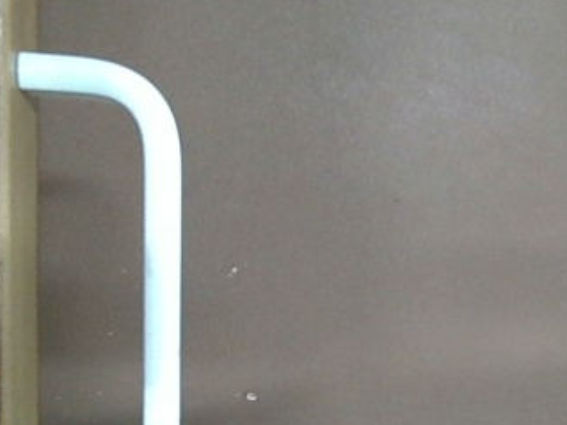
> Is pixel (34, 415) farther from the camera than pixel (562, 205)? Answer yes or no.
no
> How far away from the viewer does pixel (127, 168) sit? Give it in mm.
about 297 mm
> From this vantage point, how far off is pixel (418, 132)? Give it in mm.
about 302 mm
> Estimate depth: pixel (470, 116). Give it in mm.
about 303 mm
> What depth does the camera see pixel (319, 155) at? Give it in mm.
about 300 mm
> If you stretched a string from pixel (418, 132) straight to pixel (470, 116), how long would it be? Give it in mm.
about 25 mm
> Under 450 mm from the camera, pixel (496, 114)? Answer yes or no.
yes
